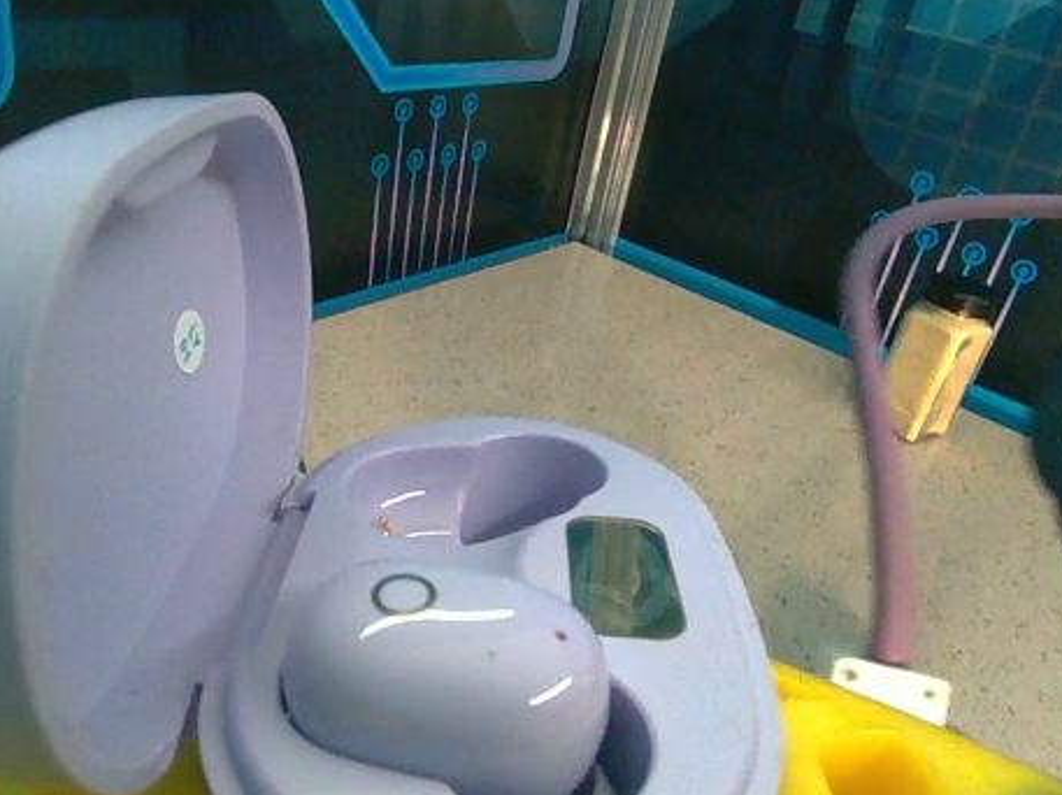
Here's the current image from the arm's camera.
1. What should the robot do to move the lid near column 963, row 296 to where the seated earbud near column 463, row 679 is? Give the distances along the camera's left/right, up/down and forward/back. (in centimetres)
29.9 cm left / 6.1 cm down / 50.3 cm back
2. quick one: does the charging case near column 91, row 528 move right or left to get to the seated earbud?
Right
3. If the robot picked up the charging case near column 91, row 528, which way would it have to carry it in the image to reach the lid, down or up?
Up
